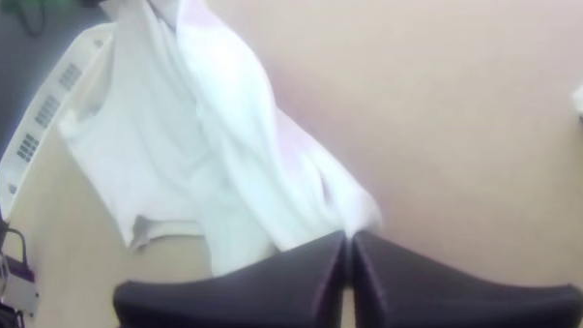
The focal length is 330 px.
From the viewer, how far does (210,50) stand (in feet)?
0.76

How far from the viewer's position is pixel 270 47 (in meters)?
0.37

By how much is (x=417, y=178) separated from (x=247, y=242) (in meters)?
0.13

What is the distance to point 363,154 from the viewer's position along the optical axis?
0.839 feet

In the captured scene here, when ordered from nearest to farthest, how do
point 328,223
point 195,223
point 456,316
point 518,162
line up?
point 456,316, point 328,223, point 518,162, point 195,223

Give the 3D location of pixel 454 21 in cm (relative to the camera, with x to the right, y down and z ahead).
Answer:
(15.9, -14.4, 28.1)

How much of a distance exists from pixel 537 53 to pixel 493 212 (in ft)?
0.53

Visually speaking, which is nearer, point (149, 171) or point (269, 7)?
point (149, 171)

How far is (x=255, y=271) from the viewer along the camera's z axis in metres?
0.06

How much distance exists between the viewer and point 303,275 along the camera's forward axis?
0.204ft

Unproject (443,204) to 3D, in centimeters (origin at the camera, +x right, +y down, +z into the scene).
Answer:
(10.3, 2.9, 21.0)

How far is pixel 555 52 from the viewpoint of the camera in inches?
8.55

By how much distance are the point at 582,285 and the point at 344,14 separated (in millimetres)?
354

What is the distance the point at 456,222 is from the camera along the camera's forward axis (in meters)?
0.20

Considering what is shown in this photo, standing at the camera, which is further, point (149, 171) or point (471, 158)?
point (149, 171)

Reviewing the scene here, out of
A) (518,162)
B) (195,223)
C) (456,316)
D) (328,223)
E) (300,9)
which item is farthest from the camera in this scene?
(300,9)

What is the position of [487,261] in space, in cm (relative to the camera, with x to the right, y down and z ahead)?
(12.2, 6.4, 17.8)

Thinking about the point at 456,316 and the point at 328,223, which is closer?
the point at 456,316

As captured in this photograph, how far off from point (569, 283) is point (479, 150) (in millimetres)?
118

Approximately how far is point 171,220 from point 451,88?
268mm

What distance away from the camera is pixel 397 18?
315mm

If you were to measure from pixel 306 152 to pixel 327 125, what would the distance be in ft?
0.37

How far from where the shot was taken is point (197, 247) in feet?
0.88
